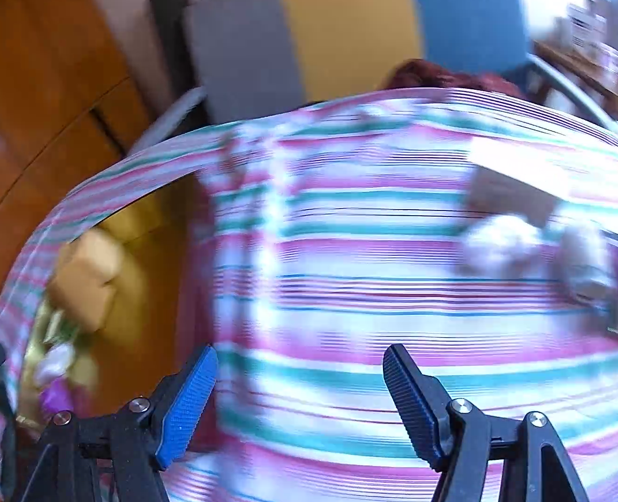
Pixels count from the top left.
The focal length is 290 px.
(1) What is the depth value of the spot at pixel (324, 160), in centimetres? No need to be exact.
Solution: Approximately 34 cm
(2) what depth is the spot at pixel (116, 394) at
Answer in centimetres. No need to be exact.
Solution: Approximately 21 cm
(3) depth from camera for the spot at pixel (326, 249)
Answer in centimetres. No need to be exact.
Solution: Approximately 25 cm
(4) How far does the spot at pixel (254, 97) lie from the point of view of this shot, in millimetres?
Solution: Approximately 883 mm
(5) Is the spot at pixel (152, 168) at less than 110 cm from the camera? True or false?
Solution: True
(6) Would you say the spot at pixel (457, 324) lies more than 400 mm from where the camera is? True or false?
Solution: False
